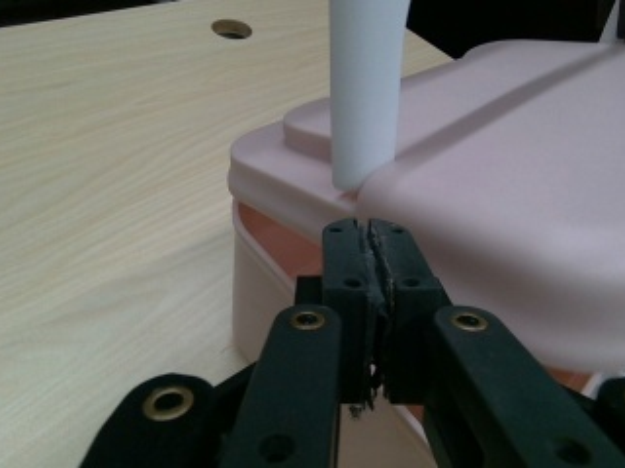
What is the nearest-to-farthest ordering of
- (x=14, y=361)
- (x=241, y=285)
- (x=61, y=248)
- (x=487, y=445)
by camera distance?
(x=487, y=445) → (x=241, y=285) → (x=14, y=361) → (x=61, y=248)

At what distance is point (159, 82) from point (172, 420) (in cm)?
43.8

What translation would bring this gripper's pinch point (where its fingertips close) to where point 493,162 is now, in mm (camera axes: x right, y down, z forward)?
(41, -29, 12)

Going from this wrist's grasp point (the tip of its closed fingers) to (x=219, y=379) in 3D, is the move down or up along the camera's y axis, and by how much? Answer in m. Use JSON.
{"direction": "down", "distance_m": 0.081}

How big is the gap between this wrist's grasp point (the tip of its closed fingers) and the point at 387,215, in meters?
0.016

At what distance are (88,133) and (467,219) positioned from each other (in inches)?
14.32

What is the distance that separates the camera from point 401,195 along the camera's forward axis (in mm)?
116

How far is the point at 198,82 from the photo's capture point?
44.4 cm

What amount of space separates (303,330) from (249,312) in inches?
6.36

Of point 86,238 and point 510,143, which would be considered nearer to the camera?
point 510,143

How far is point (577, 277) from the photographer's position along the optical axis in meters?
0.104

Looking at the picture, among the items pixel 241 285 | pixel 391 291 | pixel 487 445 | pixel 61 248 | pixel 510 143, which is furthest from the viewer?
pixel 61 248

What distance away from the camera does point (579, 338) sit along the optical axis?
0.295 ft

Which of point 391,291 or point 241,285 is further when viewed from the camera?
point 241,285

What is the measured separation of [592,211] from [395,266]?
6.8 cm

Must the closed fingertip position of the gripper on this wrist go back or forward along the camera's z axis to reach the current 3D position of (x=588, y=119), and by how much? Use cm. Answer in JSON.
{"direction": "forward", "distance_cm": 3.7}

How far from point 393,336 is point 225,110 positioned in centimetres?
38.6

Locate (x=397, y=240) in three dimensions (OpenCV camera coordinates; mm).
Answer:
(20, 2, 97)

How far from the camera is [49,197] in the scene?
32.0 centimetres

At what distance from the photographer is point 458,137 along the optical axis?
0.147 meters

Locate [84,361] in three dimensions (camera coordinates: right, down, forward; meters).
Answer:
(-0.134, 0.076, 0.253)

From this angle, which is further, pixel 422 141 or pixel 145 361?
pixel 145 361

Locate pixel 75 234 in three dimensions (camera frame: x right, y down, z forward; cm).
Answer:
(-16.8, 0.1, 30.5)

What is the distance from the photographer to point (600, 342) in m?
0.090

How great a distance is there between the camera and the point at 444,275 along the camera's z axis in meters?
0.109

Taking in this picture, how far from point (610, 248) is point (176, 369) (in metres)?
0.235

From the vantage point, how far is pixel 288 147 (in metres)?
0.181
